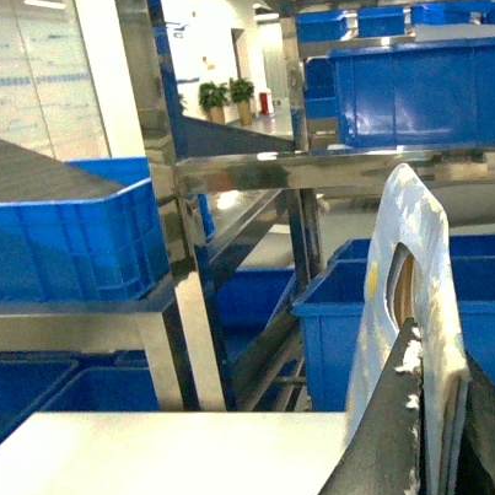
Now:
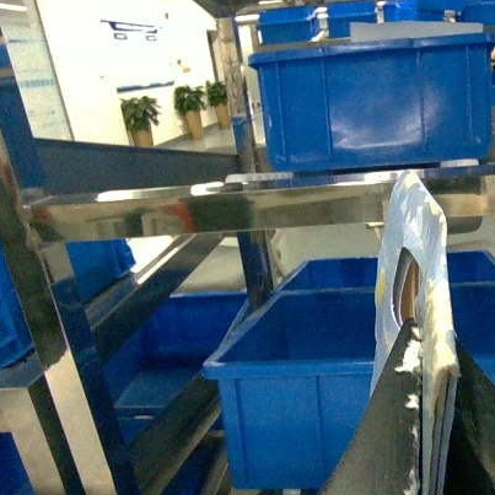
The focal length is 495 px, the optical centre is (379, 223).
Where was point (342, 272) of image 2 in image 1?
hidden
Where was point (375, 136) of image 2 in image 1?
[433, 124]
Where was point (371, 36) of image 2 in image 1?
[432, 36]
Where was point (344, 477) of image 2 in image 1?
on the gripper
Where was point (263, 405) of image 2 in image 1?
[341, 339]
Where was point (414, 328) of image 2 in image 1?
on the gripper
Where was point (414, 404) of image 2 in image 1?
on the gripper
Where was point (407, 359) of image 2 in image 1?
on the gripper
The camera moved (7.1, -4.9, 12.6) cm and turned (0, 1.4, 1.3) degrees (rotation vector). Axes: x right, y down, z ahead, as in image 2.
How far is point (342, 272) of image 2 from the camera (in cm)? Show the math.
Match in image 1: hidden, so can't triangulate
Depth by eye ≈ 124.1 cm
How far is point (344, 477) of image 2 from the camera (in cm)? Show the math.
Match in image 1: it moves with the camera, so can't triangulate
Depth by eye ≈ 6.1 cm
